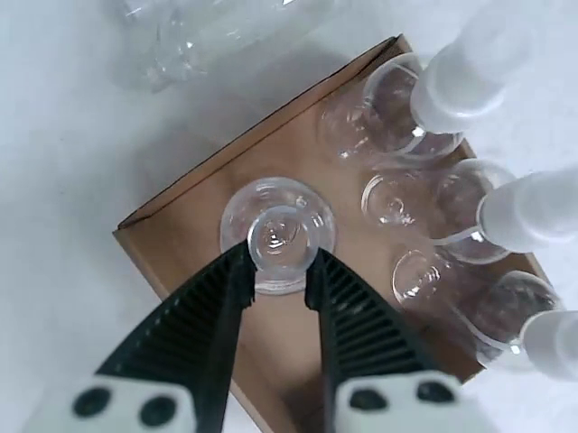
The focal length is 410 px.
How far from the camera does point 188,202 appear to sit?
23.1cm

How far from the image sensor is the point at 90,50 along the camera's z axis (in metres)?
0.219

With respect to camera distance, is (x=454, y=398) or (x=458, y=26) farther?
(x=458, y=26)

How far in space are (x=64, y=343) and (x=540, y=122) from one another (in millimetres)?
310

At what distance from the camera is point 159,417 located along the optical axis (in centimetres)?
7.1

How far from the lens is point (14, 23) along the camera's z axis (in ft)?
0.698

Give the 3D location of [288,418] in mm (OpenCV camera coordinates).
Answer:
(-5, 116, 236)

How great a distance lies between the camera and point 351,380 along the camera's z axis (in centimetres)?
8.3

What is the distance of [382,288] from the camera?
9.81 inches

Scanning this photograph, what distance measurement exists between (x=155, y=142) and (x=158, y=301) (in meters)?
0.088

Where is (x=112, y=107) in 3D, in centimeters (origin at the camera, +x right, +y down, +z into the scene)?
(-10.0, -5.9, 22.1)

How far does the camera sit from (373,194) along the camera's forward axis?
9.66 inches

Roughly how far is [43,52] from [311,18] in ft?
0.480

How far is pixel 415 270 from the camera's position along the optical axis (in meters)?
0.251

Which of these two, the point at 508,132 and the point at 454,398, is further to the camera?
the point at 508,132

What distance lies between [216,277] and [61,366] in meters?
0.154

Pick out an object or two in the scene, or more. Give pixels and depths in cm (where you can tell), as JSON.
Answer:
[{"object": "cardboard box", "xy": [191, 215], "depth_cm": 23.2}, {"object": "clear bottle", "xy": [278, 236]}]
